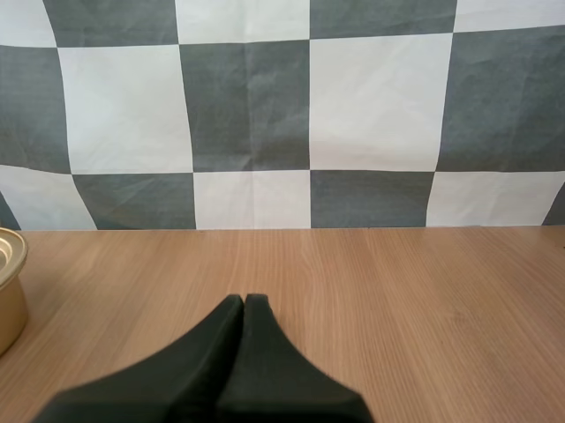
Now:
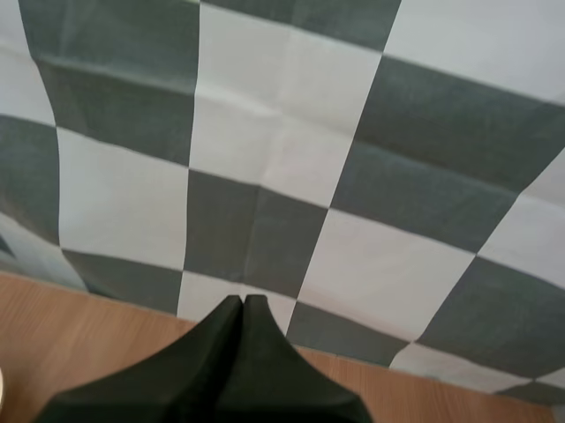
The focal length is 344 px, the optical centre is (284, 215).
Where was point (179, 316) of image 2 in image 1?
[198, 228]
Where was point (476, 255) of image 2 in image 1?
[453, 32]
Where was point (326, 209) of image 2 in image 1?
[307, 41]
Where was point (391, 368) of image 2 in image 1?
[429, 227]
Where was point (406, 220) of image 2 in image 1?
[379, 23]
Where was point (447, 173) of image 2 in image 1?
out of view
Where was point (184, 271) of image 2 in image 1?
[195, 173]
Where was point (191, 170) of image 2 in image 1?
[181, 46]
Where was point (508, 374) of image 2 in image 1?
[543, 174]
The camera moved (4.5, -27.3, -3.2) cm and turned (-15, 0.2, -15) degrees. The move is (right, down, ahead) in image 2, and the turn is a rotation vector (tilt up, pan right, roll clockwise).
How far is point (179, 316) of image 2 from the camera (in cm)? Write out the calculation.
Same point in image 1: (198, 228)
Lens distortion: small
With the camera's turn undone = (198, 228) rotated by (15, -0.2, 15) degrees = (205, 114)
Shift in y = 114 − 316 = -202 px
Pixels from centre = 114 − 215 = -101 px
Depth = (focal length × move down − pixels from centre × move ahead) ÷ shift = (344 × (-27.3) − (-101) × (-3.2)) ÷ (-202) = (-9391.2 − 323.2) ÷ (-202) = -9714.4 ÷ (-202) = 48.1 cm
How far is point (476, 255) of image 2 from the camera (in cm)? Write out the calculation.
Same point in image 1: (453, 32)
Lens distortion: small
With the camera's turn undone = (453, 32) rotated by (15, -0.2, 15) degrees = (544, -39)
Shift in y = -39 − 255 = -294 px
Pixels from centre = -39 − 215 = -254 px
Depth = (focal length × move down − pixels from centre × move ahead) ÷ shift = (344 × (-27.3) − (-254) × (-3.2)) ÷ (-294) = (-9391.2 − 812.8) ÷ (-294) = -10204 ÷ (-294) = 34.7 cm
